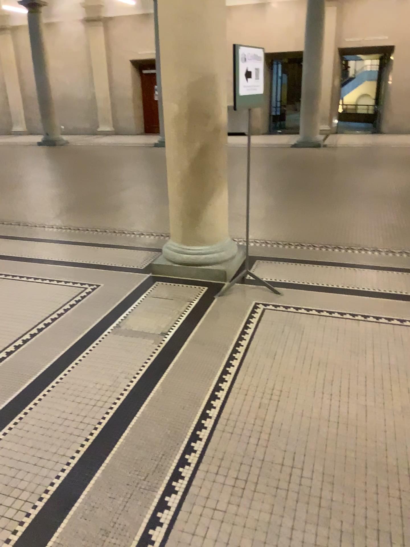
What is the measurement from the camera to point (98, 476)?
1.97 m

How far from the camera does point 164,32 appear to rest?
11.1 ft

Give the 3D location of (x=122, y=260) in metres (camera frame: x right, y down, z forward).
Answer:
(-0.81, -0.07, 4.44)

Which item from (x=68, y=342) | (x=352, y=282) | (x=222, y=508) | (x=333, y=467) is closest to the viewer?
(x=222, y=508)

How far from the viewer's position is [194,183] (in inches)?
151

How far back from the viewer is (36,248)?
190 inches

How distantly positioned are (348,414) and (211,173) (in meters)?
2.27

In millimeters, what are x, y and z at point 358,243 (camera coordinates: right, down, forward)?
(1554, -240, 4547)

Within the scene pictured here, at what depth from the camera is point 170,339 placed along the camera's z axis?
304 centimetres

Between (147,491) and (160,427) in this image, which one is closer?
(147,491)

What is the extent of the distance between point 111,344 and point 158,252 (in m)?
1.69

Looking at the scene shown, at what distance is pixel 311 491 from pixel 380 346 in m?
1.28

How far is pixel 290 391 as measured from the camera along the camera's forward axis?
2486mm

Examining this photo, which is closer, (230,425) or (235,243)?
(230,425)

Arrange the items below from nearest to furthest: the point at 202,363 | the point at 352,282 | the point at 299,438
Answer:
the point at 299,438, the point at 202,363, the point at 352,282

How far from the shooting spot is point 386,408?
7.64 ft

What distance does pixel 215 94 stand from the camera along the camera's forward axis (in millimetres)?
3637

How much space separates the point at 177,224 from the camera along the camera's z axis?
399 centimetres

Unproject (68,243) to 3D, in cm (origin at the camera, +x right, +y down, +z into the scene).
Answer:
(-147, -26, 491)

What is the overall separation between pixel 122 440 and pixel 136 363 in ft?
2.17

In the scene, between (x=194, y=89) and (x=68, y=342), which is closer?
(x=68, y=342)

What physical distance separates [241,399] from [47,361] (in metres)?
1.25

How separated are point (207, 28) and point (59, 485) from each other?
126 inches
